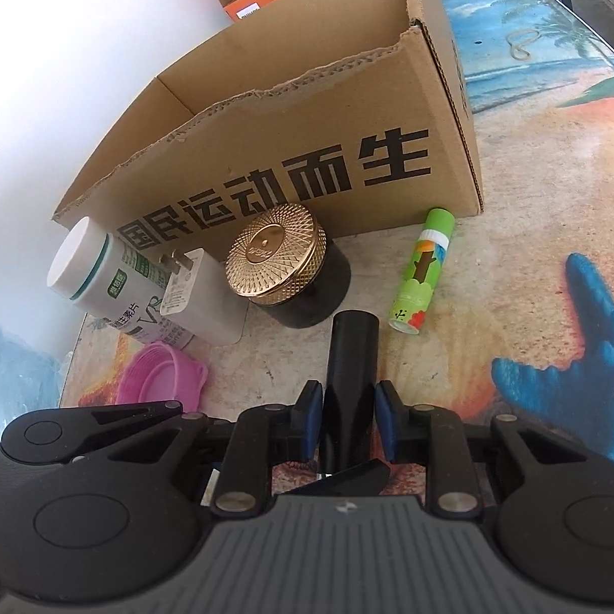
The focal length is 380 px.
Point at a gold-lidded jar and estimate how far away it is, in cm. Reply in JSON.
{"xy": [284, 262], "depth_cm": 17.7}
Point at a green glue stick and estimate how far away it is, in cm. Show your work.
Position in the image: (421, 275)
Endpoints: (408, 265), (439, 276)
Size in pixels = √((439 - 408)² + (276 - 265)²) = 33 px
Actual size ≈ 1.6 cm
Distance from the camera = focal length × actual size / size in pixels = 380 × 1.6 / 33 = 18.4 cm
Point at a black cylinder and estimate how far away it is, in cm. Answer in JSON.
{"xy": [345, 441], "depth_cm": 13.1}
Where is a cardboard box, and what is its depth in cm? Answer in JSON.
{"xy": [334, 105], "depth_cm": 13.7}
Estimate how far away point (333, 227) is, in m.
0.22
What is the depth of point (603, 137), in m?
0.18
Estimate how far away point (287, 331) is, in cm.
21.5
